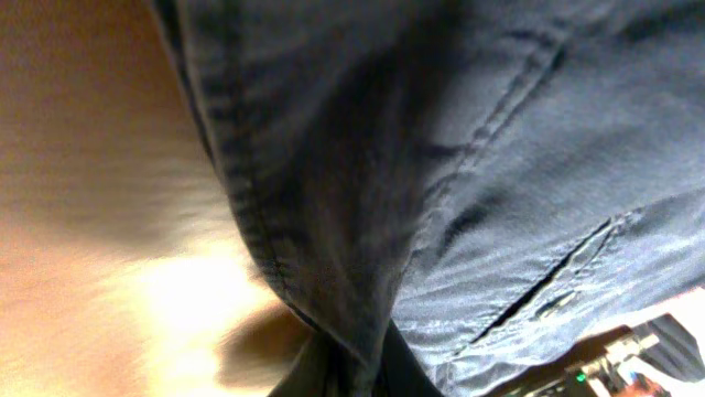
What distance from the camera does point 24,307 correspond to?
6.0cm

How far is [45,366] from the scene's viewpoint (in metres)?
0.073

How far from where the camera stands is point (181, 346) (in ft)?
0.290

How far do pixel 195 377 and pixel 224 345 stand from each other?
1.9 cm

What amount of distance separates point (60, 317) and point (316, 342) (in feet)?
0.154

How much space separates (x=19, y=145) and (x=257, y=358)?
90 millimetres

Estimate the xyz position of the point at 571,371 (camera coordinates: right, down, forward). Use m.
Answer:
(0.297, 0.236, 0.487)

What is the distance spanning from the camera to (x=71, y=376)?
0.259ft

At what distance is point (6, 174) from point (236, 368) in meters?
0.089

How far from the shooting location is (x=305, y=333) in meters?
0.110

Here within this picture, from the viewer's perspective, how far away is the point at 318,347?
0.236 ft

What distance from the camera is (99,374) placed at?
8.2 cm

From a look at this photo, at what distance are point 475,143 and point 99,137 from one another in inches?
3.01

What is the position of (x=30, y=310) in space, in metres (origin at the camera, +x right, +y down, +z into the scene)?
(-0.056, 0.019, 0.060)

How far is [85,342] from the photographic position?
72 millimetres

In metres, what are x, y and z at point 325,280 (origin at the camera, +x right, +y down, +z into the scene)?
(-0.007, 0.020, 0.089)

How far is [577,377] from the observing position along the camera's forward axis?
19.61 inches
